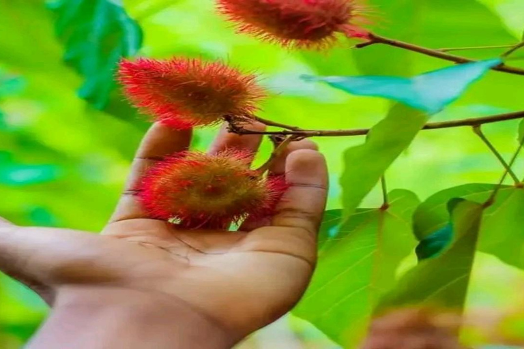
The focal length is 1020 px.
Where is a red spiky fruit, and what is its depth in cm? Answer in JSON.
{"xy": [209, 190], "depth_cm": 39.2}
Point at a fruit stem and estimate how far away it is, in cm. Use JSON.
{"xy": [275, 152], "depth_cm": 41.3}
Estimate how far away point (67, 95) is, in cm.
55.4
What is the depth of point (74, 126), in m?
0.552
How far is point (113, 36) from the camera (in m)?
0.526
